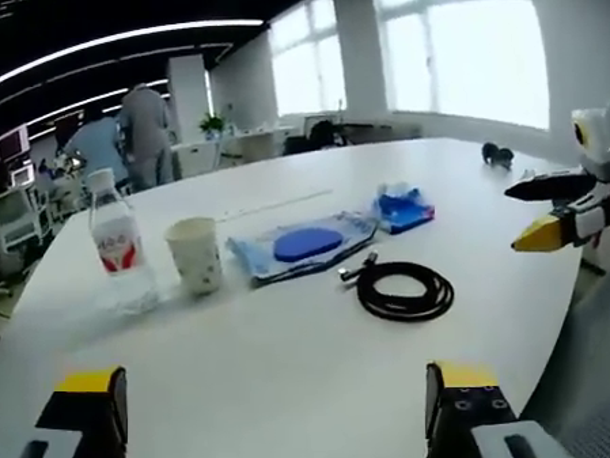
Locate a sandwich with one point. not found
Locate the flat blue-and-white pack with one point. (x=302, y=245)
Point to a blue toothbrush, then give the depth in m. can't see any blue toothbrush
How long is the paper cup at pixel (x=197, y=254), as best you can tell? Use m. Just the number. 0.104
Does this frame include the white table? yes
